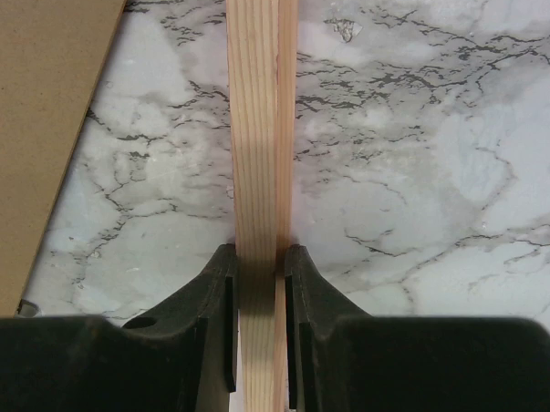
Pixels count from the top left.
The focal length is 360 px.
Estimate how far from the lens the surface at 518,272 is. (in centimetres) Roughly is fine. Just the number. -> 16
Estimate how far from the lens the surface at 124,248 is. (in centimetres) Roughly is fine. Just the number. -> 15
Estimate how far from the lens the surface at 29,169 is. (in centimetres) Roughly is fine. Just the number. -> 13
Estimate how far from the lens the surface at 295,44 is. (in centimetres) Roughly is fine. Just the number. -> 11
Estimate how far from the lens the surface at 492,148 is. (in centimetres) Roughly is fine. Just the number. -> 13
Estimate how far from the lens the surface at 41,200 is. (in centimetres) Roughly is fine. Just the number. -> 14
